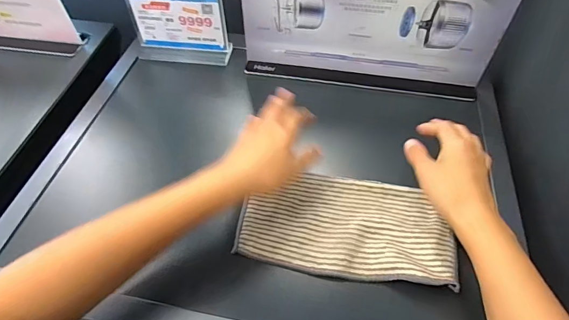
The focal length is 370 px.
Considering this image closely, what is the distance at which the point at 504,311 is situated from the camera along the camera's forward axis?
301 millimetres

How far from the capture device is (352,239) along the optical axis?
0.40 m

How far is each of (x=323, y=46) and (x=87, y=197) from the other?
41.1cm

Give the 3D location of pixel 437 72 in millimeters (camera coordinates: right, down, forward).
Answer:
(229, -130, 559)

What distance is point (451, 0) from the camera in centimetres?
46.8

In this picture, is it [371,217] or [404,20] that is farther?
[404,20]

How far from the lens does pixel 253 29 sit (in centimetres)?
55.7

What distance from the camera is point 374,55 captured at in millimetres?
551

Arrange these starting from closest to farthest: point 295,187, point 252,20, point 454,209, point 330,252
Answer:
point 454,209
point 330,252
point 295,187
point 252,20

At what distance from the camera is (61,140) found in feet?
1.65

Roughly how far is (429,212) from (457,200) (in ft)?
0.22

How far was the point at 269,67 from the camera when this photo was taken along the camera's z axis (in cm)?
59.3

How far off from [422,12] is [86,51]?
547mm

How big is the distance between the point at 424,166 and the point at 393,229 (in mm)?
77

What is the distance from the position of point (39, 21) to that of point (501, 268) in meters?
0.75

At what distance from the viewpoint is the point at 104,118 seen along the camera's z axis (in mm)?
540

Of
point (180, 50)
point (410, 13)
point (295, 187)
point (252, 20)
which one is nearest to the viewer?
point (295, 187)

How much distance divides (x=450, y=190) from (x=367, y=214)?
0.10 m

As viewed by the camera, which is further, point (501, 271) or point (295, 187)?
point (295, 187)

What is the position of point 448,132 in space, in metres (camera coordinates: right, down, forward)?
(0.174, -0.029, 0.398)

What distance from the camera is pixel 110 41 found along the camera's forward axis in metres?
0.68

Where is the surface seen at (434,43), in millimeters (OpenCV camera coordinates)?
(208, -161, 517)

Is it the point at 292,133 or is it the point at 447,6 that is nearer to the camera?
the point at 292,133
